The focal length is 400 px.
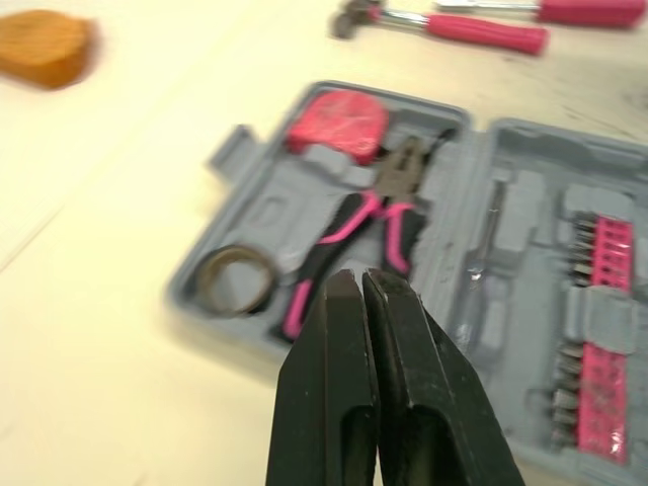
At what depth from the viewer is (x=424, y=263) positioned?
204mm

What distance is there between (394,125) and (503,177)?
0.279 ft

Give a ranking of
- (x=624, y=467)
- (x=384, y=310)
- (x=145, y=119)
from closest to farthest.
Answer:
(x=384, y=310) → (x=624, y=467) → (x=145, y=119)

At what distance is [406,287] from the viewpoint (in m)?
0.08

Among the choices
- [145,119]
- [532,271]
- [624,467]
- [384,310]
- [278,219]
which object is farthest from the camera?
[145,119]

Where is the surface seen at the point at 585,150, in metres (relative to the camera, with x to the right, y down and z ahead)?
(0.159, -0.058, 0.242)

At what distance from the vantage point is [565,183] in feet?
0.78

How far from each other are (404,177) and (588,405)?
0.475ft

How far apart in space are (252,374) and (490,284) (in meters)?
0.12

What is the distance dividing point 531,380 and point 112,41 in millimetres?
458

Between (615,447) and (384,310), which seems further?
(615,447)

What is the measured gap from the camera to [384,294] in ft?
0.26

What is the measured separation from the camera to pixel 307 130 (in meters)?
0.27

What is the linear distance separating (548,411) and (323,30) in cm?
35.1

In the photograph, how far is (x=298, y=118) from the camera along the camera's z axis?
0.903ft

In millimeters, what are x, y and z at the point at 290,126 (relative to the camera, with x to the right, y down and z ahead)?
(-25, -81, 272)

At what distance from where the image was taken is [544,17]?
0.35 m

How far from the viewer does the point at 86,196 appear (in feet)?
0.89

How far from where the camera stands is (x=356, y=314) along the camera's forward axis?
7.3 cm

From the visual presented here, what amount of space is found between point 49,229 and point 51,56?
0.18 metres

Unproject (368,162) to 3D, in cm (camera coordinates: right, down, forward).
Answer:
(2.7, -5.3, 25.8)

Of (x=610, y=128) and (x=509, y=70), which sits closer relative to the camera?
(x=610, y=128)

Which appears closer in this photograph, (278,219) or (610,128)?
(278,219)
